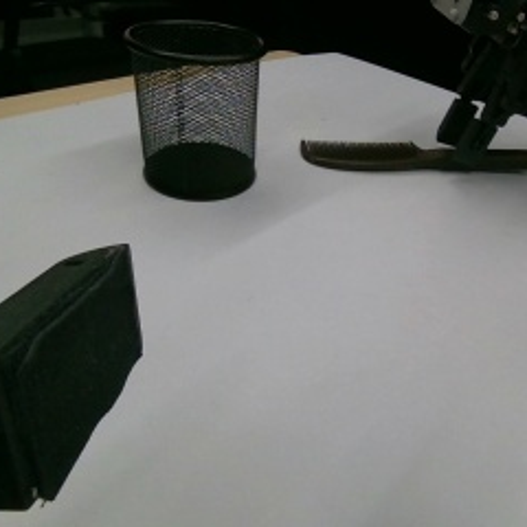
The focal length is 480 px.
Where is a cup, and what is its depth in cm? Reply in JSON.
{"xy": [207, 170], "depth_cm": 32.5}
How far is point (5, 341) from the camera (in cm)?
5.9
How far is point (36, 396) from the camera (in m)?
0.06
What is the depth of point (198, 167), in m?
0.32
